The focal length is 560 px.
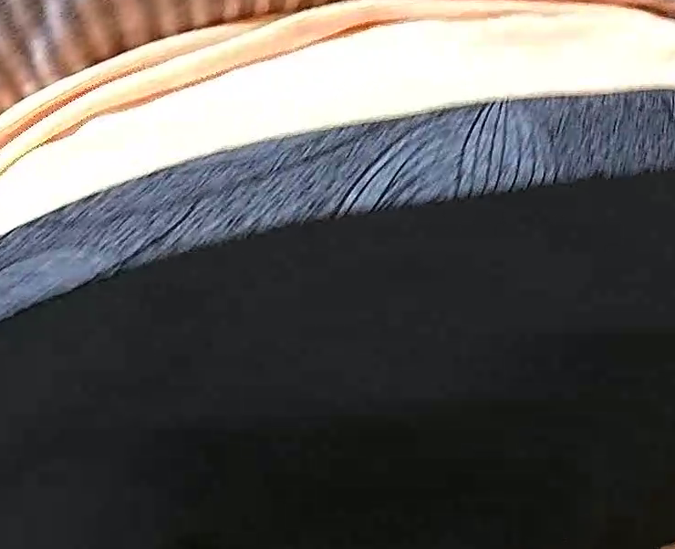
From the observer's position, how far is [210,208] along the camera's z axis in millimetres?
174

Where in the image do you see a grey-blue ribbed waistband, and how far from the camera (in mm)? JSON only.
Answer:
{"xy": [271, 179], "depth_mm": 179}

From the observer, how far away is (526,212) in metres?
0.17

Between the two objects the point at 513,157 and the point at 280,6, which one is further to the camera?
the point at 280,6

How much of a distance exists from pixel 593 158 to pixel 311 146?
9.9cm

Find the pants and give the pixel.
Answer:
[271,407]

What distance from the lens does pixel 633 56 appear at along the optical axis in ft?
0.73

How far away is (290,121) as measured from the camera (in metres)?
0.21

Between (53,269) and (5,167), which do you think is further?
(5,167)

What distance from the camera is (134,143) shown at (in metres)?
0.21

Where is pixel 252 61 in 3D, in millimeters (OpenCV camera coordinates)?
(-33, -91, 225)

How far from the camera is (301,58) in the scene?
22.5cm

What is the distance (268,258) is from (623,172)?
12.8 centimetres

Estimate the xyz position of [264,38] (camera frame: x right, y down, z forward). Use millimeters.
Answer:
(-28, -100, 222)

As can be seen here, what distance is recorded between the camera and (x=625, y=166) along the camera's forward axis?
0.18 meters

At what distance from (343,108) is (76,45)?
0.11 m

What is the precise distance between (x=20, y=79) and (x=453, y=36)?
18.2 centimetres

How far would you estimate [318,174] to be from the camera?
0.18m
